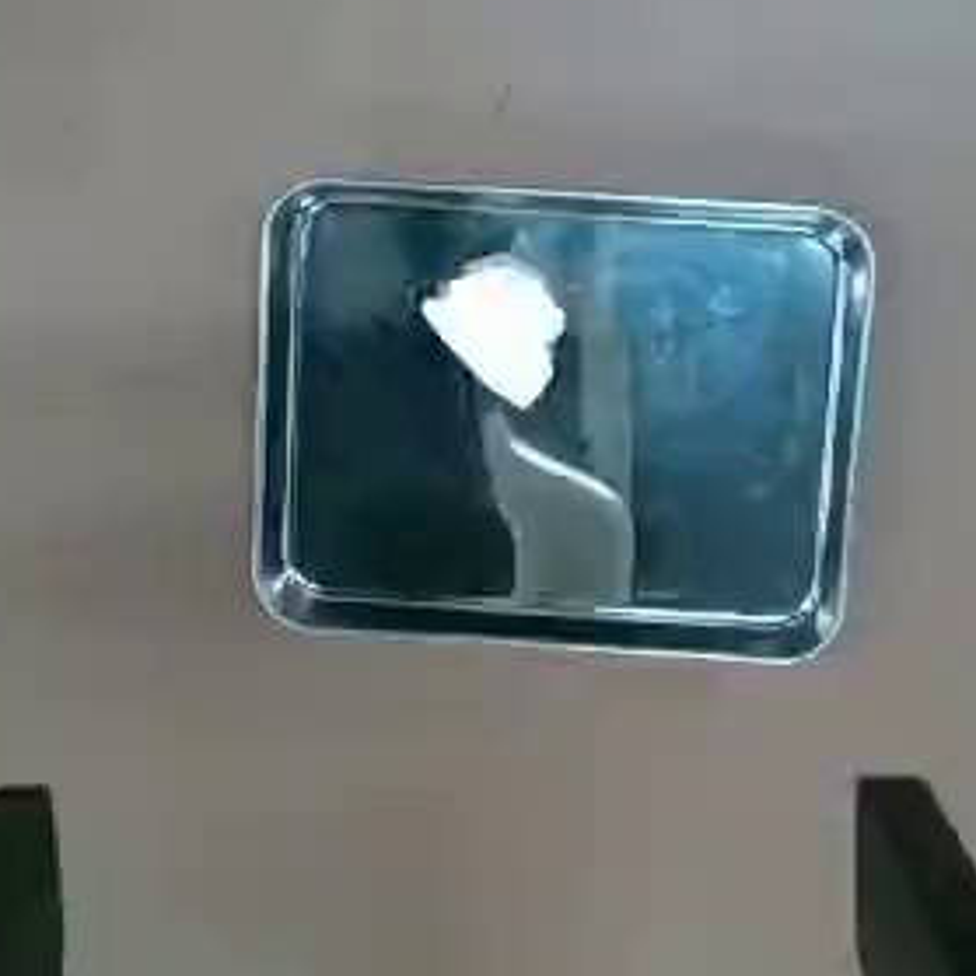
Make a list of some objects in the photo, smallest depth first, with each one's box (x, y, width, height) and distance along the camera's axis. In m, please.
1. crumpled white paper: [420, 252, 147, 157], 0.587 m
2. silver metal tray: [255, 182, 616, 479], 0.606 m

